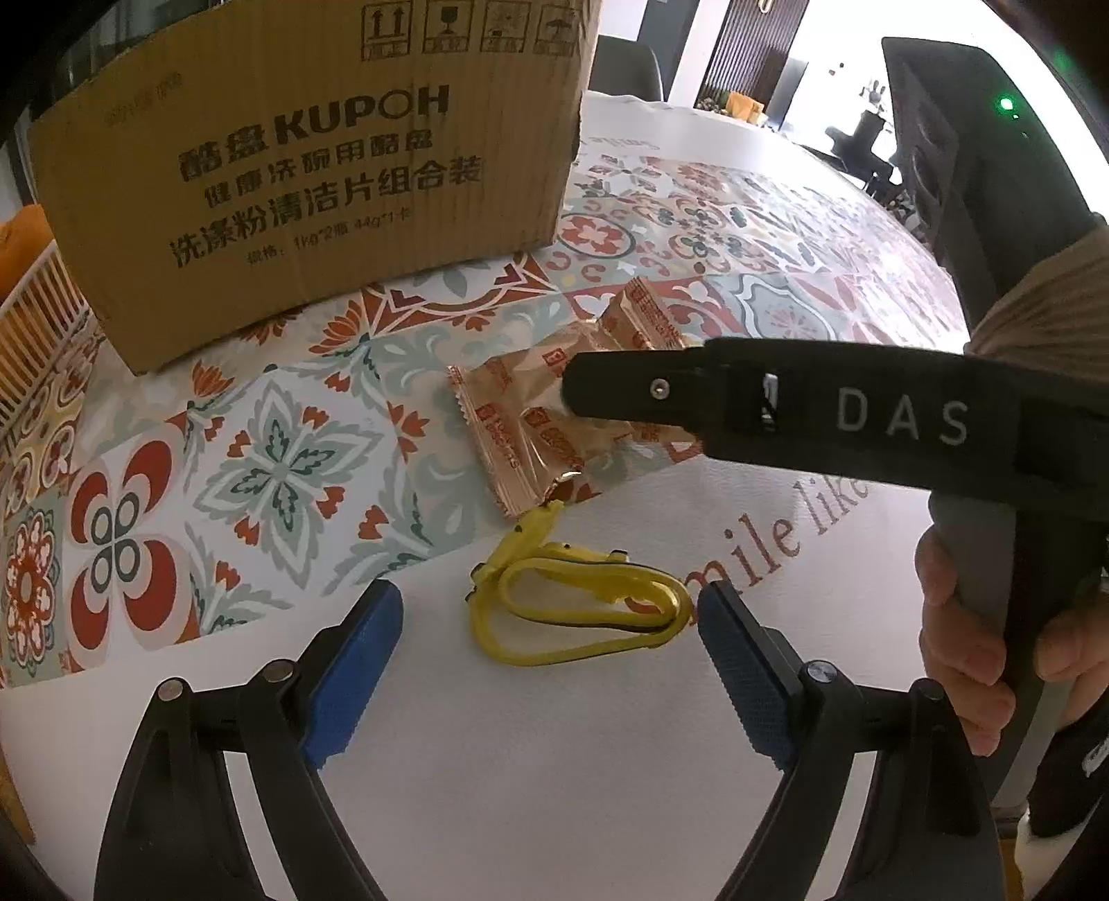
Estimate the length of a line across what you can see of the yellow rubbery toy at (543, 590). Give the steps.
Real size ≈ 4.6 cm
Edge pixels: (490, 555), (631, 649)
Apparent size = sqrt((631 - 490)^2 + (649 - 555)^2) = 169 px
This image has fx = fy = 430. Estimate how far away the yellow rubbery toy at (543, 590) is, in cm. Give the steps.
Depth = focal length * real size / apparent size = 430 * 4.6 / 169 = 11.7 cm
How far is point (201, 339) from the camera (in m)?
0.141
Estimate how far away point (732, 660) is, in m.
0.088
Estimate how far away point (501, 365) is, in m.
0.144
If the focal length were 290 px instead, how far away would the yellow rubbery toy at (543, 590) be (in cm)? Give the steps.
Depth = focal length * real size / apparent size = 290 * 4.6 / 169 = 7.9 cm
